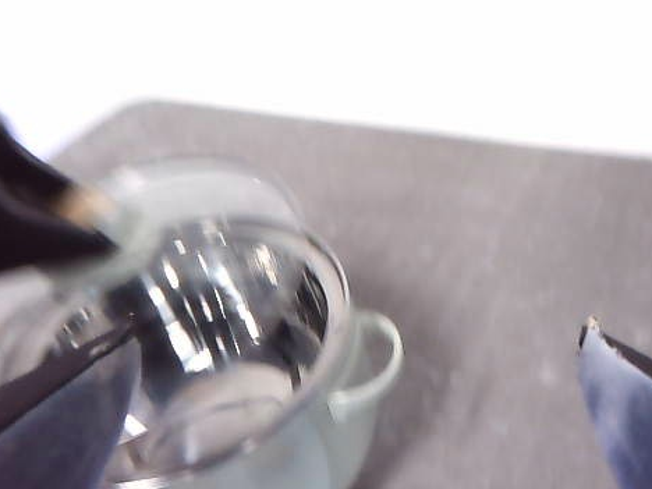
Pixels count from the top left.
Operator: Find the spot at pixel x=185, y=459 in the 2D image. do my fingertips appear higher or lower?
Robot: higher
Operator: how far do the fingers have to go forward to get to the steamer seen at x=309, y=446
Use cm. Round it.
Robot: 19 cm
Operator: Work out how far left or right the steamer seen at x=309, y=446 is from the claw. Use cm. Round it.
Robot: 3 cm left
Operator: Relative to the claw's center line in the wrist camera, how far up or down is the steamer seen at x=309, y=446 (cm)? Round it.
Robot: 20 cm down
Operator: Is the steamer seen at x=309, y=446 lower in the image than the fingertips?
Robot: yes
